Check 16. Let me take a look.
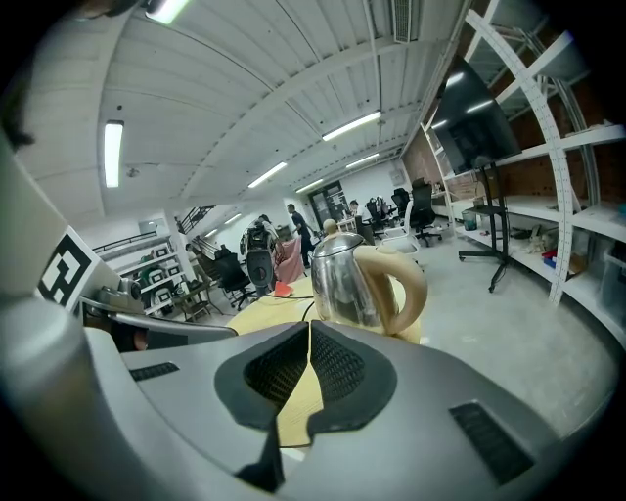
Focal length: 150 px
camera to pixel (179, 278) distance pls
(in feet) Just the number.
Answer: 8.9
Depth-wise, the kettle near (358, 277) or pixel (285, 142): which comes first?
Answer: kettle near (358, 277)
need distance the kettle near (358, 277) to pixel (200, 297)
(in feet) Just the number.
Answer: 10.9
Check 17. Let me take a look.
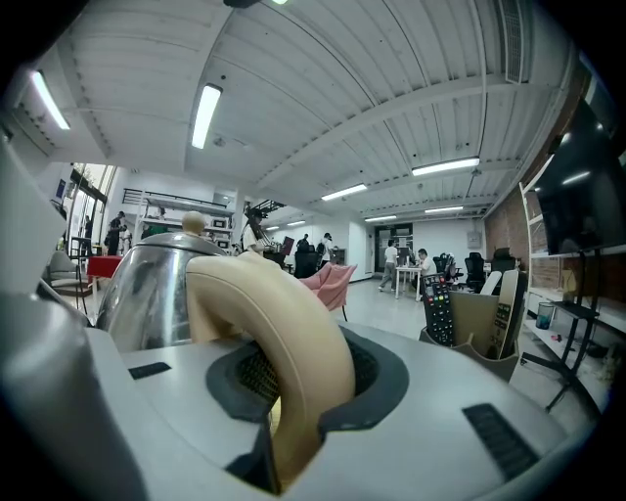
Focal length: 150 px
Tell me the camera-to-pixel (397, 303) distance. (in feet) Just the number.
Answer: 9.0
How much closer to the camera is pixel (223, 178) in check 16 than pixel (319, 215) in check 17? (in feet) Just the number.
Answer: 7.0
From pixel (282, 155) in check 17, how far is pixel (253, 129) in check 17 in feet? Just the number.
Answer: 2.6
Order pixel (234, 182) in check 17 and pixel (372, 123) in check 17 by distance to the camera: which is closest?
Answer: pixel (372, 123) in check 17
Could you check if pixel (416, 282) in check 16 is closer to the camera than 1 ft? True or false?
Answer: true
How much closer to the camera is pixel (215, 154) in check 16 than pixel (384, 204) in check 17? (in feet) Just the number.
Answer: 8.7
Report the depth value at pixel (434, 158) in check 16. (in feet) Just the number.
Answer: 8.8
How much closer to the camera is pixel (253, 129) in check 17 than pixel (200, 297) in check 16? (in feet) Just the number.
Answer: 1.6
